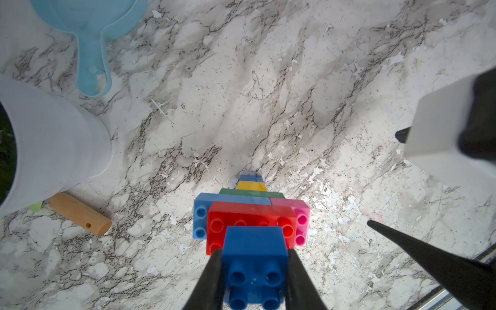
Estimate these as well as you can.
axial distance tip to the white plant pot at (62, 139) ... 9.8 cm
lateral correction for the white plant pot at (62, 139) ... Left
EE-frame delta to the red block at (226, 213) ... Left by 1.5 cm; up by 1.1 cm; forward by 1.9 cm
distance from fingertips to the wooden handle at (64, 203) ... 28.9 cm
the separate dark blue brick at (255, 251) offset left or right ... Right by 0.2 cm
